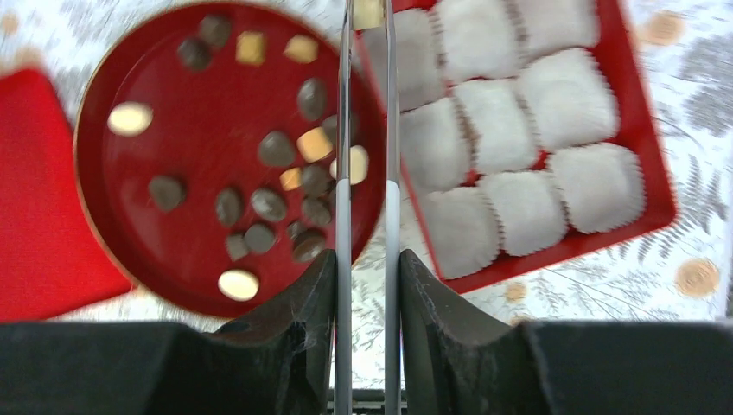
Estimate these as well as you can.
Depth-wise, of the round plate and the red box located at <612, 52>, the nearer is the red box.
The chocolate located at <166, 189> has a width of 3 centimeters.
The z-distance from the camera to the chocolate located at <166, 189> is 36 centimeters.
